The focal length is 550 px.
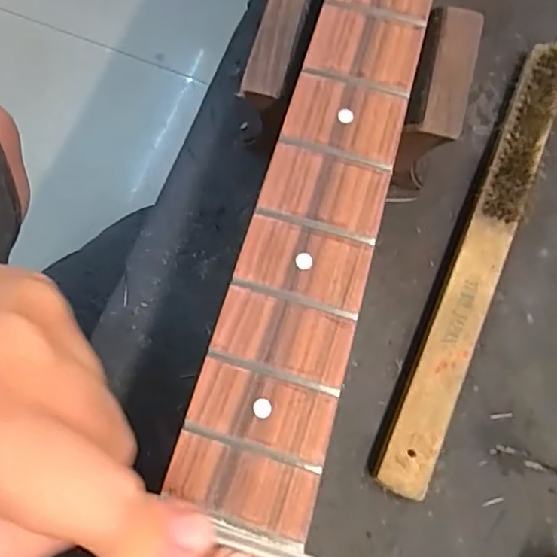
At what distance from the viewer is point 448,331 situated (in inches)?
10.27

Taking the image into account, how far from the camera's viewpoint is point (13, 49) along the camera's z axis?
4.014 feet

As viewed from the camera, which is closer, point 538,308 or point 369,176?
point 369,176

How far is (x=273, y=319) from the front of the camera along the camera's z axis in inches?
7.87

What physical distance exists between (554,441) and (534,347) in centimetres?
4.1

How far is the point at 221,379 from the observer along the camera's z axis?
0.20m

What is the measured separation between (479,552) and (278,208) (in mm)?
167

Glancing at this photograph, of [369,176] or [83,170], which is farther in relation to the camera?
[83,170]

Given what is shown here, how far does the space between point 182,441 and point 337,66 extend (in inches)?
6.14

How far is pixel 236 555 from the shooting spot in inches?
7.01

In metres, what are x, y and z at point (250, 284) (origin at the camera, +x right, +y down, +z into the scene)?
(-0.011, 0.002, 0.202)

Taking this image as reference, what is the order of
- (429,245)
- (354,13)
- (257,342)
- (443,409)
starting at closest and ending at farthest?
(257,342)
(354,13)
(443,409)
(429,245)

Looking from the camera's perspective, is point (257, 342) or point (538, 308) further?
point (538, 308)

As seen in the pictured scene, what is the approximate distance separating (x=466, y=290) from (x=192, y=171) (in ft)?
0.48

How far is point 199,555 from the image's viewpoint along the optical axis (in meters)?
0.17

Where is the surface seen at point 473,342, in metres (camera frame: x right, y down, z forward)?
(0.087, 0.028, 0.261)

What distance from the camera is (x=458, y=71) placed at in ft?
0.79

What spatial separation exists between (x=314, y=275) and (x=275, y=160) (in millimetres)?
48

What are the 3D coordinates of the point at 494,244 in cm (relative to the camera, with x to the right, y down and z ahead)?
(10.1, -1.7, 27.1)

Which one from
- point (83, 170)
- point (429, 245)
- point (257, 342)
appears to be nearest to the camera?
point (257, 342)

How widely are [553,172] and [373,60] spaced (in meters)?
0.13

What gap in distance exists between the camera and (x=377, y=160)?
215 millimetres

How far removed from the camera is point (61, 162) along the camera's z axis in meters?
1.30
